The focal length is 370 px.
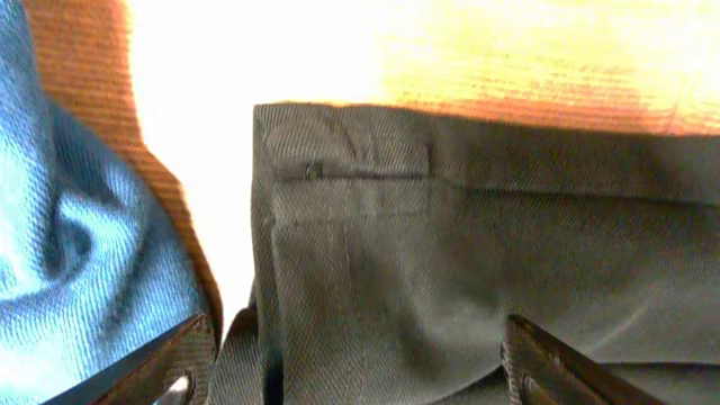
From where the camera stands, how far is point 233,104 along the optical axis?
101mm

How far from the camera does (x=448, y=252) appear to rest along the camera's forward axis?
0.327ft

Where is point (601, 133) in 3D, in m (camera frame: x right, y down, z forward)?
(0.074, -0.022, 0.112)

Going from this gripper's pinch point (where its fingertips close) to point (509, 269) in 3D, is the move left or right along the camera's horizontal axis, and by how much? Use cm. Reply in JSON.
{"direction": "right", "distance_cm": 4.4}

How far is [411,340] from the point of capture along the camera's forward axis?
0.326ft

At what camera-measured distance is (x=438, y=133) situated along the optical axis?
0.333 ft

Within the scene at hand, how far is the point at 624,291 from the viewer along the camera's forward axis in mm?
111

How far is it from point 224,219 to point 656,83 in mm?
138

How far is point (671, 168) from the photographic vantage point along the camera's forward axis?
11.3 cm

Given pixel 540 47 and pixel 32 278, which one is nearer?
pixel 32 278

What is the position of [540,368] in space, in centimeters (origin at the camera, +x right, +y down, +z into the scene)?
(3.8, 3.5, 7.6)

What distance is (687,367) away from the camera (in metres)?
0.135

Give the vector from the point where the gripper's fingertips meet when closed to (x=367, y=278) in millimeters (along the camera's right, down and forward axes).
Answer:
(3, -14, 0)

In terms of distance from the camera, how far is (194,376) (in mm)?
85

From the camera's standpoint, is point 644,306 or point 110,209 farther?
point 644,306

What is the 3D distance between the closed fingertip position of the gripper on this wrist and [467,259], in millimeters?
36

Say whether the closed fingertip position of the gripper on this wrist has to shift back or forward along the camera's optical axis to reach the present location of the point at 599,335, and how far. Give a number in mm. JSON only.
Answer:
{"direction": "forward", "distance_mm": 21}

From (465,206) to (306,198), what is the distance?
0.043 meters

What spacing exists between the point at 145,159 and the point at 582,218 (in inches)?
5.04

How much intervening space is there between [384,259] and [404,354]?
2.7cm

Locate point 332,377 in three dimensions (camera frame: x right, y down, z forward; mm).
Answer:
(-7, 43, 90)

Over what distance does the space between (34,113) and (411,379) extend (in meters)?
0.108

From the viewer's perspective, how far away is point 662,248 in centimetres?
11.0

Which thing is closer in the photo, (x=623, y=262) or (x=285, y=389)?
(x=285, y=389)
